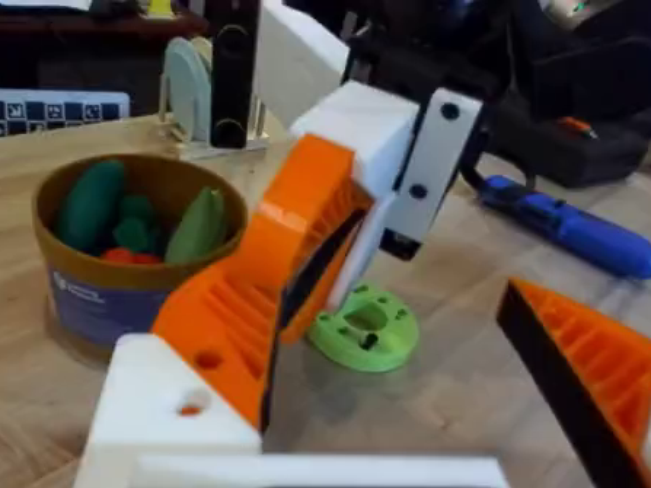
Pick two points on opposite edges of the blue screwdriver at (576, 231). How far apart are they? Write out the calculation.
Physical size ≈ 4.5 cm
Opposite edges: (568, 251), (585, 212)
Size in the image = √((585 - 568)² + (251 - 212)²) = 43 px
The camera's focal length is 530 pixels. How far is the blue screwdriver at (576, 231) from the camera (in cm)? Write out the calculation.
Distance = focal length × physical size / size in the image = 530 × 4.5 / 43 = 55.5 cm
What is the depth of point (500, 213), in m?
0.641
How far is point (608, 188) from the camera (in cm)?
76.9
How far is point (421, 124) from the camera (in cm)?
21.2
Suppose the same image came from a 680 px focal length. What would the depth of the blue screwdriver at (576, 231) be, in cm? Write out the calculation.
Distance = focal length × physical size / size in the image = 680 × 4.5 / 43 = 71.2 cm
